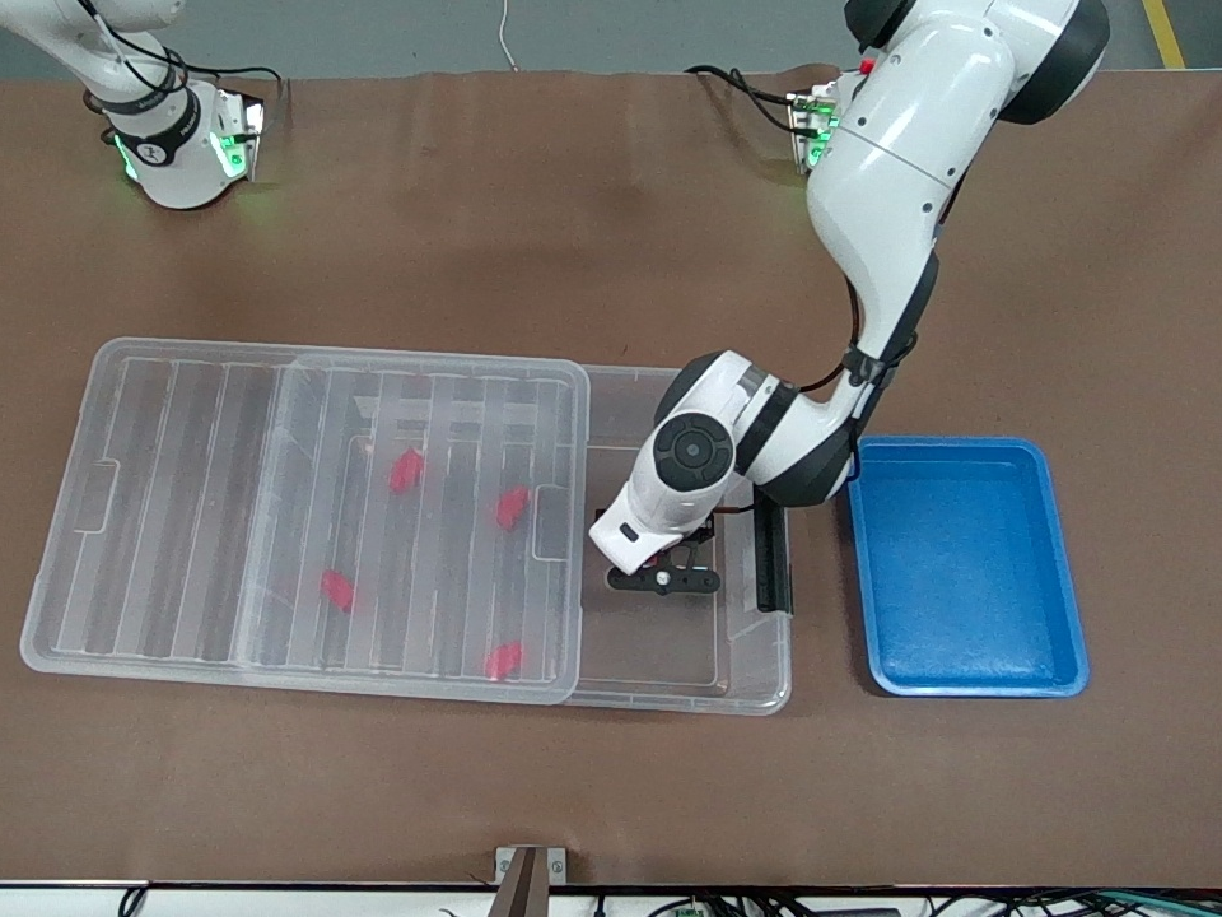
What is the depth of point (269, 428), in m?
0.959
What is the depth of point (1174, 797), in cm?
97.6
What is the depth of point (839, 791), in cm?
98.9
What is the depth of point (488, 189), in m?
1.298
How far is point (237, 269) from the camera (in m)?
1.269
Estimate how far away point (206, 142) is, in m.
1.239
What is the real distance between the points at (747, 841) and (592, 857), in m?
0.183
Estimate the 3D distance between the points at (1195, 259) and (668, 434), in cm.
104.4
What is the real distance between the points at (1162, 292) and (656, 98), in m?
0.808
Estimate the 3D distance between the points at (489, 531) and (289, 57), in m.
2.094
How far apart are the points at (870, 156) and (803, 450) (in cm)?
25.2
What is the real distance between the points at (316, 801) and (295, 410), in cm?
46.5
